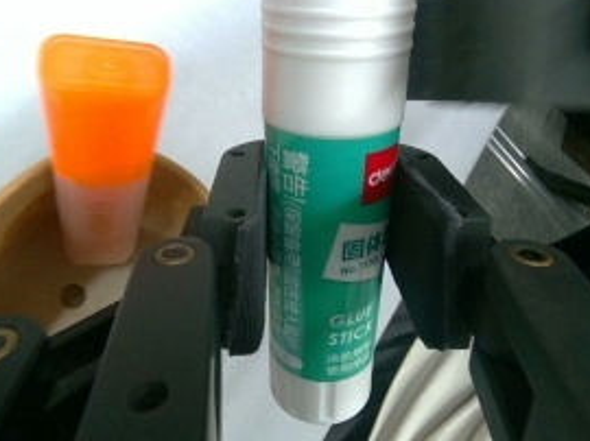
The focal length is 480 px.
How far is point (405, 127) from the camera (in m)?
0.297
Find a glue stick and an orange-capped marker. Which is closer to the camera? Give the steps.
Glue stick: pixel (335, 9), depth: about 6.5 cm
Orange-capped marker: pixel (103, 77), depth: about 9.1 cm
Depths: 6.5 < 9.1
Closer to the camera: glue stick
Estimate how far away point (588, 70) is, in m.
0.062
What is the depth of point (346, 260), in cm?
8.7
